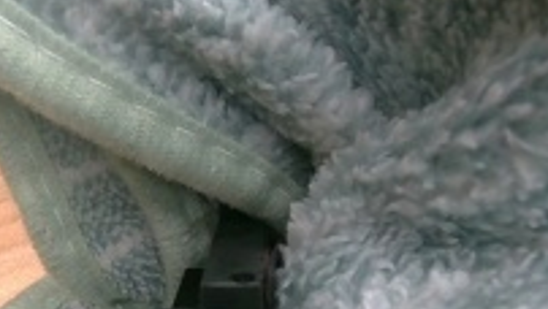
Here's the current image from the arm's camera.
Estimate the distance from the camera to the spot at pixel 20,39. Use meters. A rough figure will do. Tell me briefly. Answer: Looks like 0.08 metres.
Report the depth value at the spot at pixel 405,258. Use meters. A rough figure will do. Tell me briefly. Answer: 0.07 metres or so.
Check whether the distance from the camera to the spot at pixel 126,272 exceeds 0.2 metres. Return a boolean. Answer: false
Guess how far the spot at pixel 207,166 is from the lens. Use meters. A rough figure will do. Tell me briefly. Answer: Around 0.09 metres.
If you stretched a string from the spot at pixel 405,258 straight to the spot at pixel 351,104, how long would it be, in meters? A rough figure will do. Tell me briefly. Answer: That's roughly 0.02 metres.
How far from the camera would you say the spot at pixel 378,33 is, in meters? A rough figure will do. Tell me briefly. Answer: Roughly 0.07 metres.
